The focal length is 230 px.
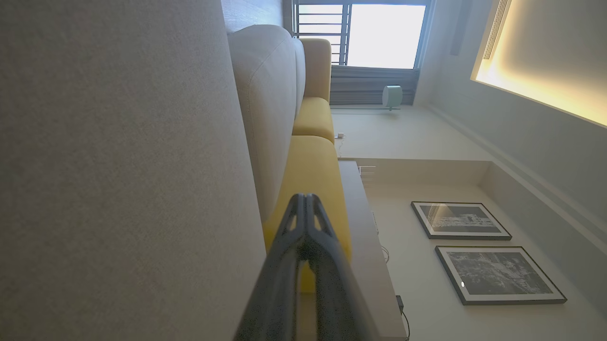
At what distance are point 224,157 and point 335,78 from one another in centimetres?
371.1

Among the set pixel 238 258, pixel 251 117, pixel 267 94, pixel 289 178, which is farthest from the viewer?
pixel 289 178

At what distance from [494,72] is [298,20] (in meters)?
2.679

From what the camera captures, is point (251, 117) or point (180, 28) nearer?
point (180, 28)

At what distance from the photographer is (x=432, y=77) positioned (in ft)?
11.763

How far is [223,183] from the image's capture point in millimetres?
311

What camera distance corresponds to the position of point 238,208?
0.371m

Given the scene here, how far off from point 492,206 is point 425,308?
4.390 feet

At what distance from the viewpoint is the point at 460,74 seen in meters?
2.994

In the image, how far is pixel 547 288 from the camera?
131.6cm

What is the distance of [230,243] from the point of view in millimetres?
337

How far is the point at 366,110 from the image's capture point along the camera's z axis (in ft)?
11.545

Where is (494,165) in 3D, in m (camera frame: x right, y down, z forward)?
(1.776, -0.143, 2.098)

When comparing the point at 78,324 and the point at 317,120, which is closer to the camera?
the point at 78,324

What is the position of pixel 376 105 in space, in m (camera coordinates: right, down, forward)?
(1.181, -1.213, 3.749)

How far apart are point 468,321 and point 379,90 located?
3.346m

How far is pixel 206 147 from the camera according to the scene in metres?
0.262

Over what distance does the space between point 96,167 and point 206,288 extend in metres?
0.189

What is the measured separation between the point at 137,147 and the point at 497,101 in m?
3.176

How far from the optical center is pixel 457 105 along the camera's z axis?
119.28 inches

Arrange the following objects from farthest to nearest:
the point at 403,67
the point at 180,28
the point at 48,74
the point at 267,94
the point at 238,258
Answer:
1. the point at 403,67
2. the point at 267,94
3. the point at 238,258
4. the point at 180,28
5. the point at 48,74

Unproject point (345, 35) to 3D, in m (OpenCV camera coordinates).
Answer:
(0.642, -2.225, 3.501)

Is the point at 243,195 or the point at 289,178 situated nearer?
the point at 243,195
